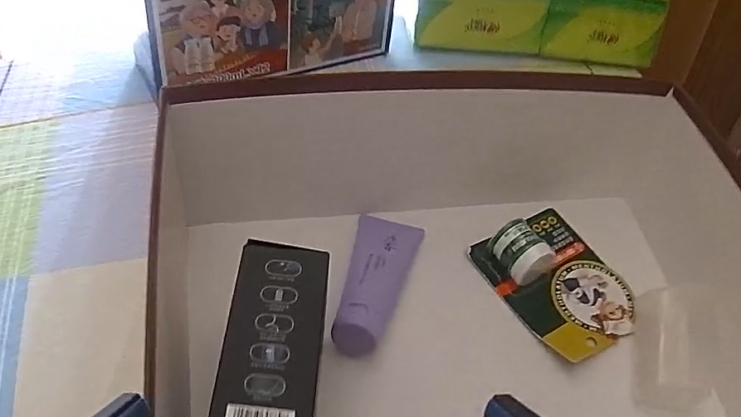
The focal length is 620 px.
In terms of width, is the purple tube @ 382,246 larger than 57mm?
no
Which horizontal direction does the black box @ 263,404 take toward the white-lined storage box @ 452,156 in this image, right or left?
right
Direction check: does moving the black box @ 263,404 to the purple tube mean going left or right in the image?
right
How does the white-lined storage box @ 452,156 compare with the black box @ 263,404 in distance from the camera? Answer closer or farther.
farther
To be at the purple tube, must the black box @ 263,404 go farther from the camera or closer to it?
farther
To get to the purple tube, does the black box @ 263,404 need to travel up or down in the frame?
up
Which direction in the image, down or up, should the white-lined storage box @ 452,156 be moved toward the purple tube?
down
